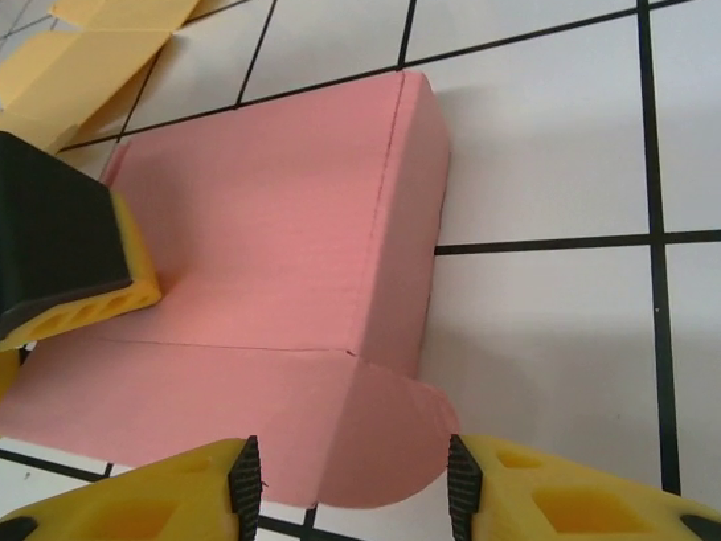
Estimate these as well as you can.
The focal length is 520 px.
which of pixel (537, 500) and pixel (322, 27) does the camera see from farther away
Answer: pixel (322, 27)
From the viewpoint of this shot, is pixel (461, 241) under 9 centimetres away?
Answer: No.
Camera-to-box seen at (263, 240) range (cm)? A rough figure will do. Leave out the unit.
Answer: 17
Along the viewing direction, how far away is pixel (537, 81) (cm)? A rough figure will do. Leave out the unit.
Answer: 21
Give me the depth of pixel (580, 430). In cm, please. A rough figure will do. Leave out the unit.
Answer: 15
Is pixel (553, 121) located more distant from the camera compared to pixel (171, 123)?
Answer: No.
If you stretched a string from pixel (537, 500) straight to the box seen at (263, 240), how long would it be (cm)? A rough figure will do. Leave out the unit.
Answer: 12
